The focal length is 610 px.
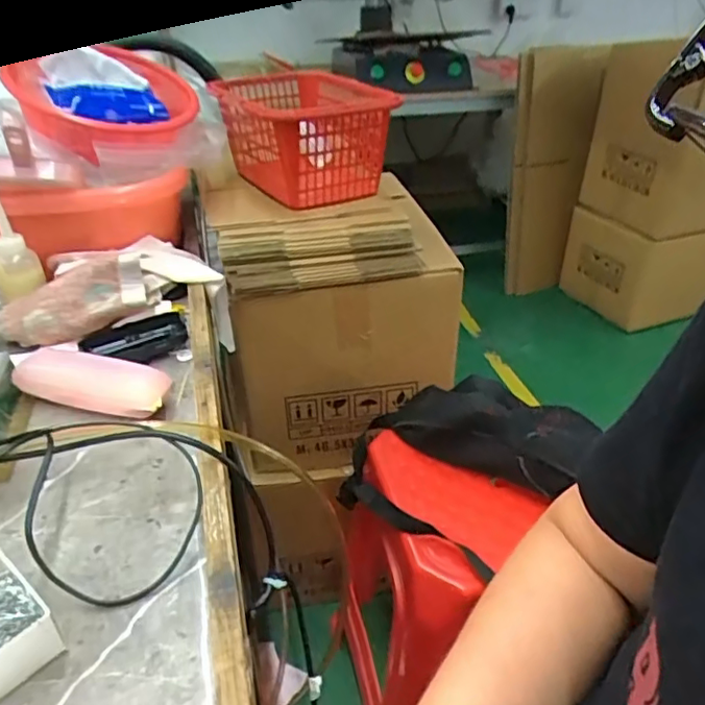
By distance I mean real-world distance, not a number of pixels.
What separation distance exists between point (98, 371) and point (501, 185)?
7.591 feet

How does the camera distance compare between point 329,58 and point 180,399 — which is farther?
point 329,58

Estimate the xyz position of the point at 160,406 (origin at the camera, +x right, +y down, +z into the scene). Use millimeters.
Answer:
(-176, 49, 558)

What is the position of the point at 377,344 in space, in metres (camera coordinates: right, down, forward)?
(0.034, -0.011, 0.851)

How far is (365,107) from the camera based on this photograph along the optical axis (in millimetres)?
768

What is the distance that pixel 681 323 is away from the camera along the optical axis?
6.050 ft

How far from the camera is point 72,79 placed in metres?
0.746

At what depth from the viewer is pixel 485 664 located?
312 mm

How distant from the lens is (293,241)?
755 mm

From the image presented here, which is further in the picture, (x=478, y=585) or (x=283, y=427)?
(x=283, y=427)

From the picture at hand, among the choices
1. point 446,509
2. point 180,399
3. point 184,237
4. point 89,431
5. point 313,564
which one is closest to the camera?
point 89,431

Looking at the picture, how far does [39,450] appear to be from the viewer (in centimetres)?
48.7

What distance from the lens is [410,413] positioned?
0.760 m

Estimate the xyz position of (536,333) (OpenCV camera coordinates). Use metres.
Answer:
(0.564, -0.059, 1.866)

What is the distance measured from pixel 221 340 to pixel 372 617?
23.50 inches

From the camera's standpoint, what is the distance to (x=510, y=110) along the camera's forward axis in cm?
240.5

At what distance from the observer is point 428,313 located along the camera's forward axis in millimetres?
839

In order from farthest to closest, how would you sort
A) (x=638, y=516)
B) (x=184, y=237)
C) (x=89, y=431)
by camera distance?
(x=184, y=237)
(x=89, y=431)
(x=638, y=516)

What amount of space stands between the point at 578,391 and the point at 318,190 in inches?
45.93

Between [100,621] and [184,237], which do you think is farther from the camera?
[184,237]

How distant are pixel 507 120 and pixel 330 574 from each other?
2.046 meters

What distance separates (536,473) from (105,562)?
444 mm

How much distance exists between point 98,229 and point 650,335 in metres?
1.602
